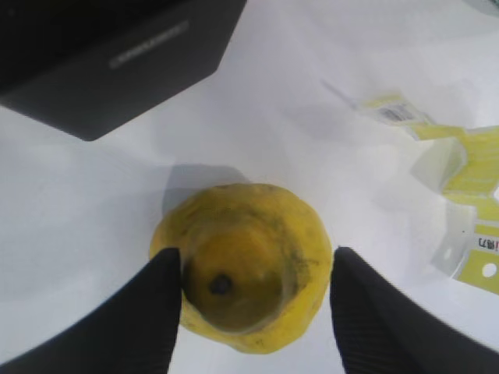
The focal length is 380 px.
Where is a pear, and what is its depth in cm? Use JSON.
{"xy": [249, 295], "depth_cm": 10.4}
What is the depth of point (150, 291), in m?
0.09
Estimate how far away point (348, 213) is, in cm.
20.4
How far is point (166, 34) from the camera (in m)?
0.10
